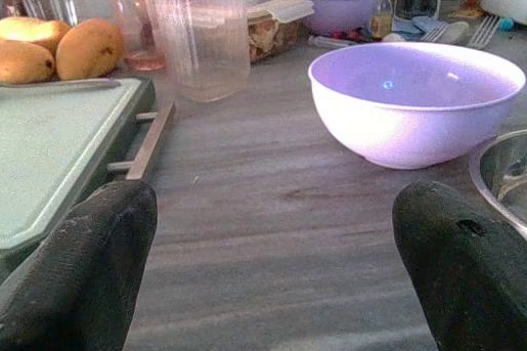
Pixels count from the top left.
From where the picture was taken, the purple bowl is about 32.0 centimeters away.
The purple bowl measures 11.4 centimeters across.
